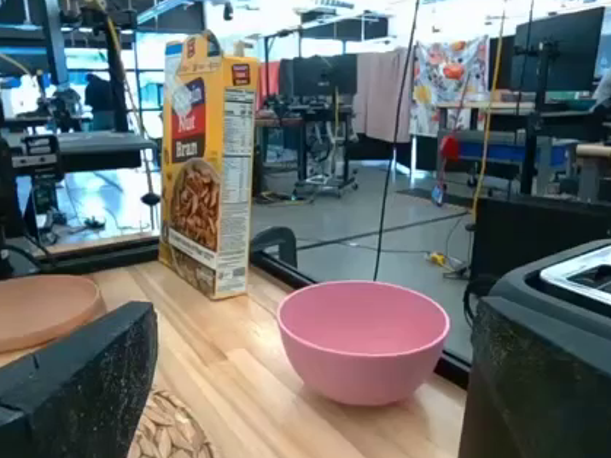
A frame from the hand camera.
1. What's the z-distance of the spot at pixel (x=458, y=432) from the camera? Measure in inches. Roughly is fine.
I'd say 15 inches.
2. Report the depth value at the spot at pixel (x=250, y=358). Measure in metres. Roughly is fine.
Depth: 0.49 metres.
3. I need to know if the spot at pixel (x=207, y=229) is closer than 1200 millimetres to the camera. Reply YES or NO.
YES.
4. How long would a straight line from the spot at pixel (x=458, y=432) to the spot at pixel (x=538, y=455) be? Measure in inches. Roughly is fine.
13 inches
